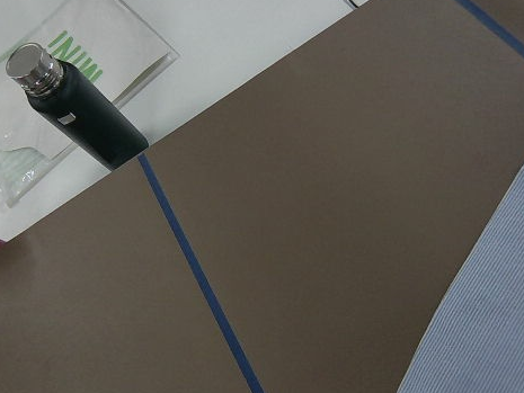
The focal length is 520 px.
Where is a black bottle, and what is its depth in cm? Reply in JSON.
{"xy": [60, 92], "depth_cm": 59.6}
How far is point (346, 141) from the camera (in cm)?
55.3
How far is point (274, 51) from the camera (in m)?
0.77
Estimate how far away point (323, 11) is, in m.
0.77
